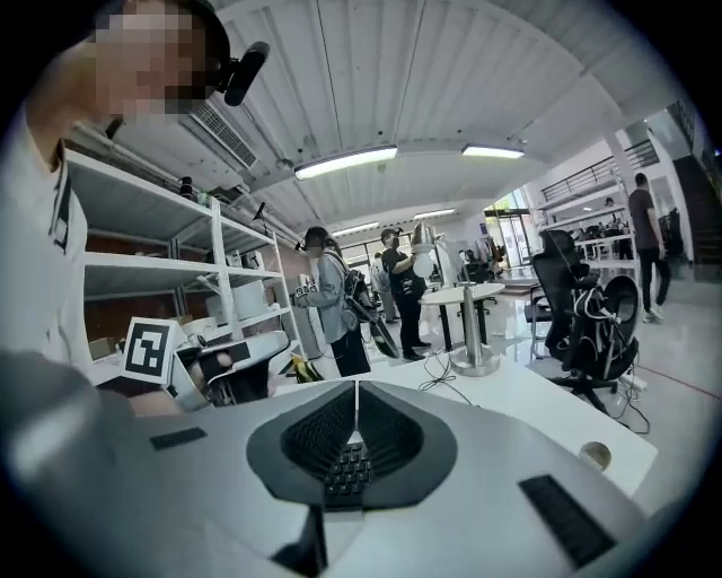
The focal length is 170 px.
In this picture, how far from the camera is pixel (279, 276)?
About 6.0 ft
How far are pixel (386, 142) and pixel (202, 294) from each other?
About 9.2 ft
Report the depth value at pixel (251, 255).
About 5.0 ft
